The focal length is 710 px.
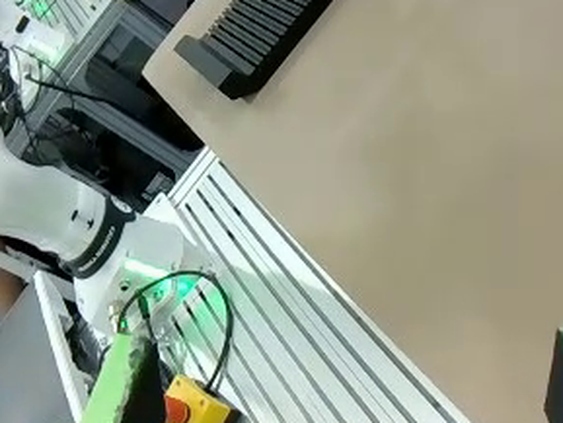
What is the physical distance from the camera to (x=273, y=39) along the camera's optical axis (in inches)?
33.26

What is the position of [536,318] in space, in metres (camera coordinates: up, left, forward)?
(-0.081, -0.184, 0.484)

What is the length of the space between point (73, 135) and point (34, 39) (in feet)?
1.968

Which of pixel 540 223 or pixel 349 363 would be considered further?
pixel 349 363

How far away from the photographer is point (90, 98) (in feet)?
6.163

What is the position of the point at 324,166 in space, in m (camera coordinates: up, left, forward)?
(0.046, -0.044, 0.714)

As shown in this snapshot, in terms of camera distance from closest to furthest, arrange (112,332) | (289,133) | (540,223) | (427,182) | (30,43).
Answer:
(540,223)
(427,182)
(289,133)
(112,332)
(30,43)

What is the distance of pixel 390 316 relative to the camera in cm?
57.8

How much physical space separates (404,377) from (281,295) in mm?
228

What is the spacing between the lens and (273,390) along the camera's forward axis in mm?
834

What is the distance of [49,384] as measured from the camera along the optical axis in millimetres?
1062

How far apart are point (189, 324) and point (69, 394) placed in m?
0.230

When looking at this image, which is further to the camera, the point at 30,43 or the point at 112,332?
the point at 30,43

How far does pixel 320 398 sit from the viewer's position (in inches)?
30.86

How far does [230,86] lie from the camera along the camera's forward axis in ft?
2.756

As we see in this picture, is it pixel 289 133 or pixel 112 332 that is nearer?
pixel 289 133

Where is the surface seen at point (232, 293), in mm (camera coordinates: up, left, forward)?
(-114, 68, 966)

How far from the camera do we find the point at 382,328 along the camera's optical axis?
577mm

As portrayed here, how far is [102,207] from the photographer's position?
3.230ft

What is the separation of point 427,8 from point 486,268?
1.042 feet

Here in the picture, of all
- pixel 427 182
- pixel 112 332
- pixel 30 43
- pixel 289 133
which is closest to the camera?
pixel 427 182

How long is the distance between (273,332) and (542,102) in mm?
463

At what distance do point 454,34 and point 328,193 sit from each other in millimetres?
205
